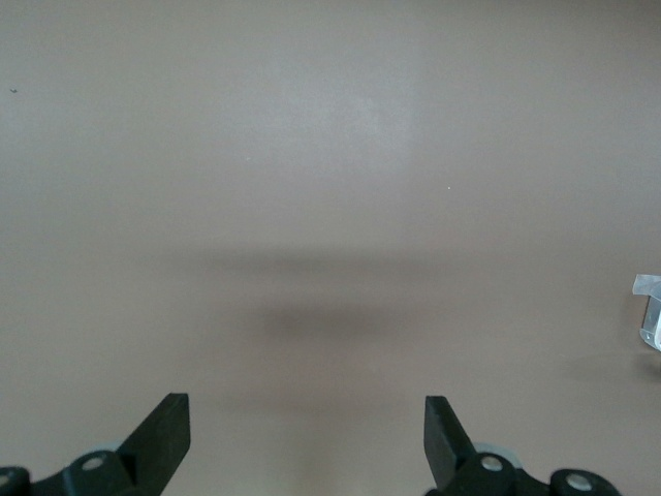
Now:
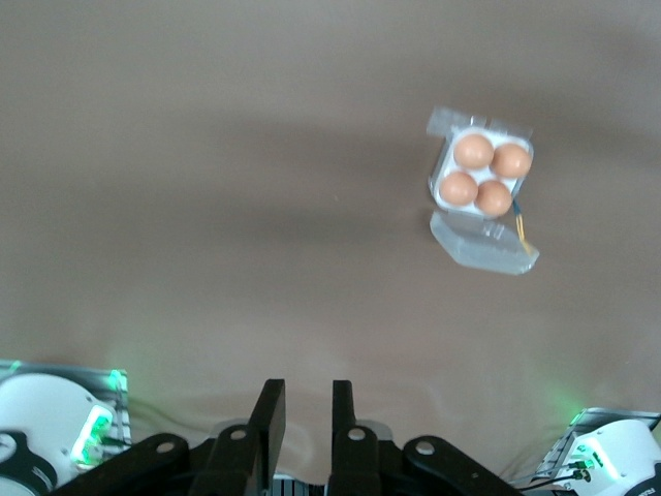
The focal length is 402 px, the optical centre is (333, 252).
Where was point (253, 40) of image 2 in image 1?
[496, 250]
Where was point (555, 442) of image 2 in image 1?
out of view
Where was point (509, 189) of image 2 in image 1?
out of view
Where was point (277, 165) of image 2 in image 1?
[514, 335]
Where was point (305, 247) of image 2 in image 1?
[538, 401]
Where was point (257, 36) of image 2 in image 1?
[499, 247]
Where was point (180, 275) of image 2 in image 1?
hidden
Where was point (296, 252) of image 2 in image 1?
[531, 406]
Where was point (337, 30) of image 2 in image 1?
[555, 234]
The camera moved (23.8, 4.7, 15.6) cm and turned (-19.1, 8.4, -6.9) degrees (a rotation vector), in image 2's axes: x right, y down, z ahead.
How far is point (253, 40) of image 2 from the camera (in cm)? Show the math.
In image 1: (496, 250)
Lens distortion: small
Corrected for the turn = (496, 250) rotated by (19.1, -8.4, 6.9) degrees = (444, 131)
Shift in x = 444 − 253 = 191 px
Pixels from centre = 444 − 333 = 111 px
Depth = (focal length × move right − pixels from centre × move ahead) ÷ shift = (402 × 23.8 − 111 × 15.6) ÷ 191 = (9567.6 − 1731.6) ÷ 191 = 7836 ÷ 191 = 41.0 cm
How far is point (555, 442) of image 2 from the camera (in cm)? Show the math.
In image 1: out of view, so can't triangulate
Depth ≈ 84.2 cm
